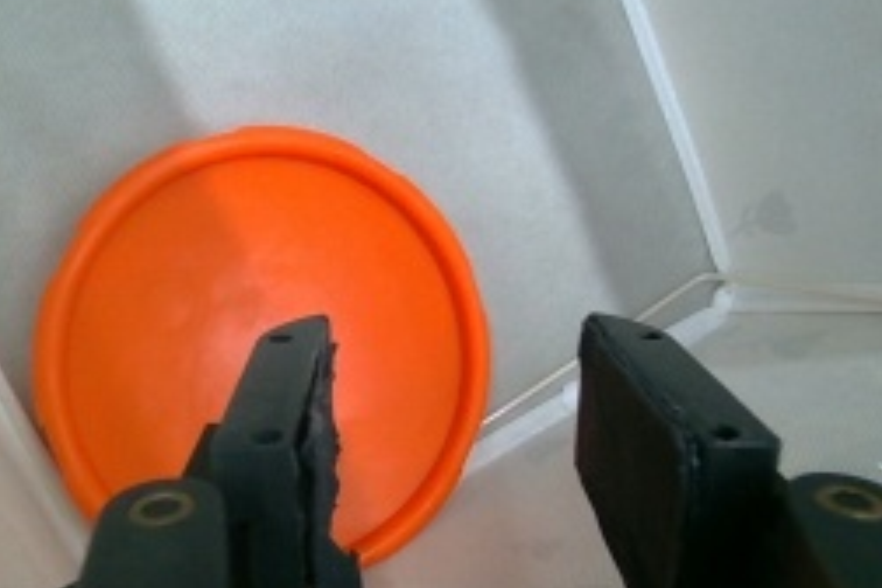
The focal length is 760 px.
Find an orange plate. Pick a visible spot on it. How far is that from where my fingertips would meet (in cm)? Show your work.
Where the fingertips would meet: at (454, 365), depth ≈ 11.2 cm
Orange plate: at (257, 229), depth ≈ 24.2 cm
Ahead = object depth − fingertip depth = 24.2 − 11.2 = 13.0 cm
Right of the fingertips ≈ -5.2 cm
Down from the fingertips ≈ -3.6 cm
Total distance = √(ahead² + right² + down²) = √(13.0² + (-5.2)² + (-3.6)²) = 14.5 cm
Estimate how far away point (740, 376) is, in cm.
27.0
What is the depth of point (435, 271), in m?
0.255
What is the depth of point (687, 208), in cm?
31.3
